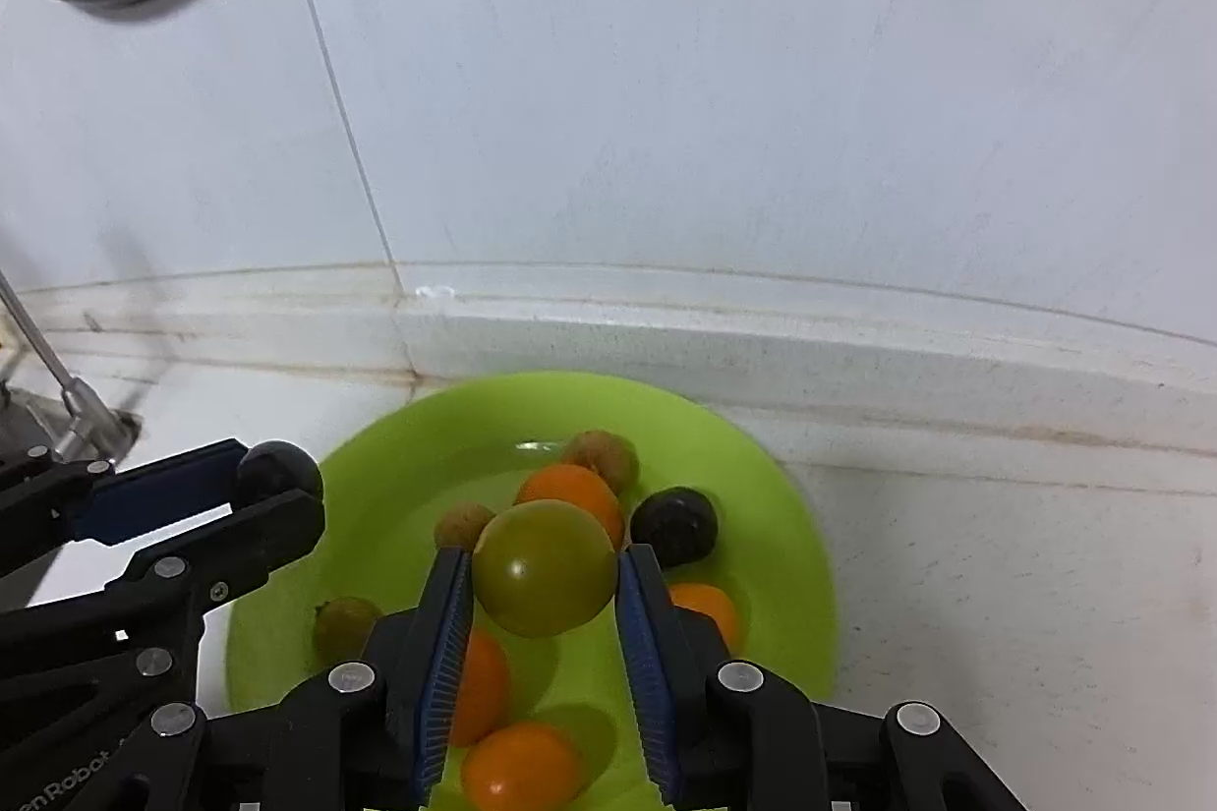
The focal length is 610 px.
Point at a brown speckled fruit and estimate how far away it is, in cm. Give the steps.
Position in the image: (608, 453)
Edges: (573, 437), (637, 478)
Size in pixels = √((637 - 573)² + (478 - 437)²) = 76 px
Real size ≈ 3.0 cm
Depth = focal length × real size / size in pixels = 610 × 3.0 / 76 = 24.1 cm
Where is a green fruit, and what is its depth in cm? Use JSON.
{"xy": [543, 568], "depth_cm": 10.7}
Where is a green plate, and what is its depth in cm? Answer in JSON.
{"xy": [472, 439], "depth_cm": 25.9}
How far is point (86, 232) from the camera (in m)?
0.33
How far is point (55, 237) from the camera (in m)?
0.35
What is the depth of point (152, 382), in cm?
36.3
